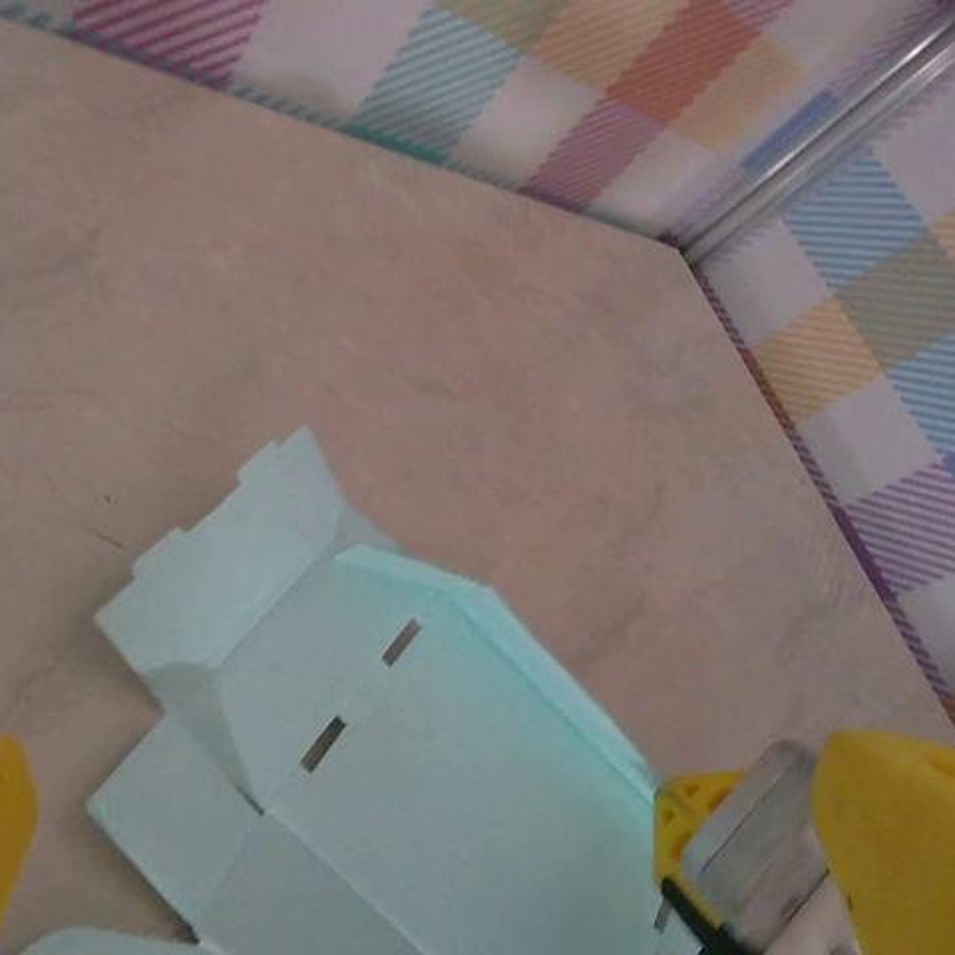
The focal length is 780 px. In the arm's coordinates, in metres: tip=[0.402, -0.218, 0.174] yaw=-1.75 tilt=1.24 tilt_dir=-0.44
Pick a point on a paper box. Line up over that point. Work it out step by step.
Paper box: pixel (388, 757)
Spot straight below the gripper: (40, 953)
Offset right in the image: about 0.099 m
Offset up in the image: about 0.069 m
Image right, in the arm's axes = (cos(yaw), sin(yaw)) = (cos(-1.75), sin(-1.75)) = (-0.178, -0.984)
Image up, in the arm's axes = (-sin(yaw), cos(yaw)) = (0.984, -0.178)
Move = offset right * image right + offset up * image up = 0.099 * (-0.178, -0.984) + 0.069 * (0.984, -0.178) = (0.050, -0.110) m
Target = tip + move = (0.402, -0.218) + (0.050, -0.110) = (0.452, -0.328) m
Distance to move = sqrt(0.050^2 + (-0.110)^2) = 0.121 m
Lined up already (within 0.02 m)? 0.121 >= 0.02, so no
